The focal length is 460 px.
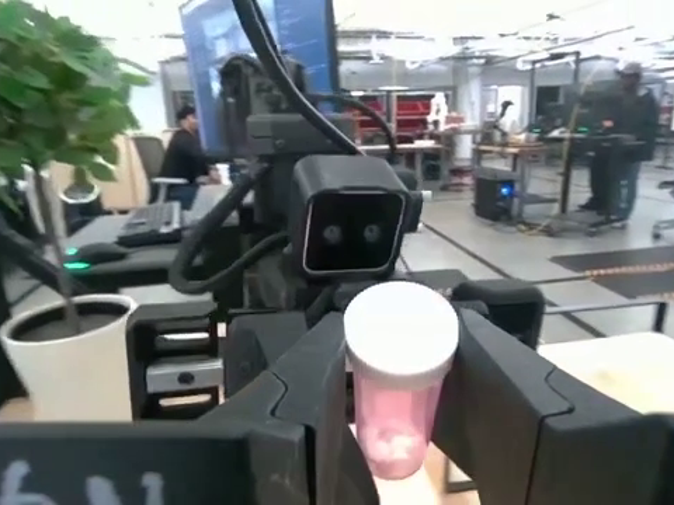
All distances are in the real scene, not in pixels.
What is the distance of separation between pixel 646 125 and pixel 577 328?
2903mm

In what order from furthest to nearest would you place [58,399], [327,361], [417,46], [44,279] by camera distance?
[417,46] > [44,279] > [58,399] > [327,361]

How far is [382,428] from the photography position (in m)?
0.108

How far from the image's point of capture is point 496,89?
5.270 meters

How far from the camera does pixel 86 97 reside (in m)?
0.433

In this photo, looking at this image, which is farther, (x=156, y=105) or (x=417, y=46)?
(x=417, y=46)

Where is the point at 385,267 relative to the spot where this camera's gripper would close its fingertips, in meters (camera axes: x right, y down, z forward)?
(0.010, -0.012, 0.110)

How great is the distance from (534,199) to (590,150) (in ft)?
2.409

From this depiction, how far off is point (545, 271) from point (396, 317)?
3861 mm

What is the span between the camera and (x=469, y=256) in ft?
13.076

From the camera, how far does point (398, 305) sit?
0.103 m

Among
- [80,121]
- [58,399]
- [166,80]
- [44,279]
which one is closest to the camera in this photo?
[80,121]

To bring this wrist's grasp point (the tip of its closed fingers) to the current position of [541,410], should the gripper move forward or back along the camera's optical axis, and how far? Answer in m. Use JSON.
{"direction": "back", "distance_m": 0.045}

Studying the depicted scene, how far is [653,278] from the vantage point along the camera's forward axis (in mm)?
3359

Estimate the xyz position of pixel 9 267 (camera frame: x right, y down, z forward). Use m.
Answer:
(-0.408, 0.018, 0.574)

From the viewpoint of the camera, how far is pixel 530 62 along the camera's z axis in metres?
5.168

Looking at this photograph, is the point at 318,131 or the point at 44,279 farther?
the point at 44,279

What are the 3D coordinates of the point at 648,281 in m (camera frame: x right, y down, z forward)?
(2.315, 0.214, 3.300)

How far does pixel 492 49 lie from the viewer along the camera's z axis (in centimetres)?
519.9

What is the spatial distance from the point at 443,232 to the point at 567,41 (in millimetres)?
2589

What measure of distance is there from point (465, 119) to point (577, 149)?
4.293 ft

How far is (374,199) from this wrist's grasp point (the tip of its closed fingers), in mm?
97

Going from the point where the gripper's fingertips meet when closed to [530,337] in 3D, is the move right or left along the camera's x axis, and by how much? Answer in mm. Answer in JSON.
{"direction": "right", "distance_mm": 82}

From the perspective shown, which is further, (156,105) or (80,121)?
(156,105)

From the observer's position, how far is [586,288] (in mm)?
3217

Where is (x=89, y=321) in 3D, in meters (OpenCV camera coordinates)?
(-0.295, 0.083, 0.547)

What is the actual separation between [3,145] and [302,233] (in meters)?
0.369
